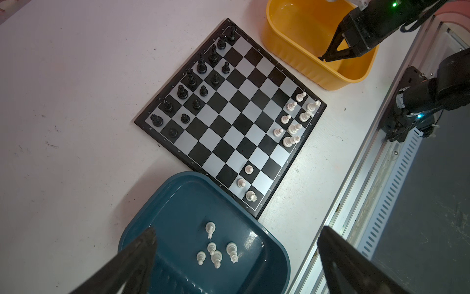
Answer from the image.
How far does the hand have to reach forward to get level with the tiny black plastic chessman at (x=201, y=67)? Measure in centimetres. No need to be exact. Answer: 29 cm in the pointing direction.
If the end effector should aim straight at the tiny black plastic chessman at (x=201, y=67), what in-plane move is needed? Measure in centimetres. No need to be exact. Answer: Move 6 cm left and 7 cm up.
Is the gripper to the left of the board at (x=227, y=139) in the image? Answer yes or no. Answer: No.
Along the approach direction, how far must the gripper still advance to reach the board at (x=227, y=139)? Measure in centimetres. No need to be exact. Answer: About 23 cm along the axis.
